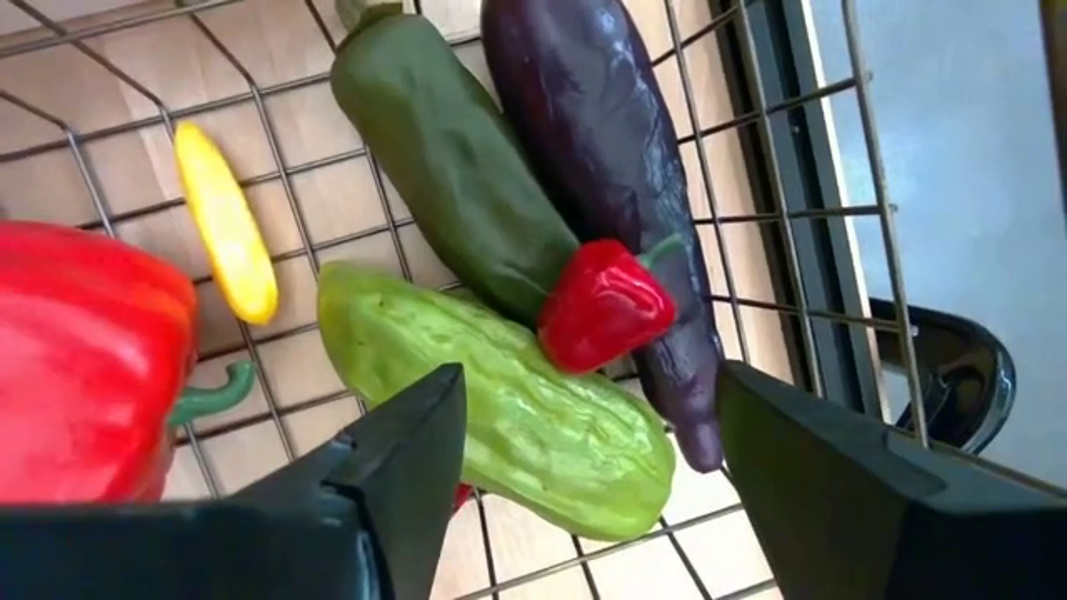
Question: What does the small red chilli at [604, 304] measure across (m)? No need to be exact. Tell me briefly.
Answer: I'd estimate 0.03 m.

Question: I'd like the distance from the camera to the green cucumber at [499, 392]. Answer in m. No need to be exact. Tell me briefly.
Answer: Close to 0.15 m.

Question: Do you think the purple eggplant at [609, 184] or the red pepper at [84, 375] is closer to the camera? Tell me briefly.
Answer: Pretty sure it's the red pepper.

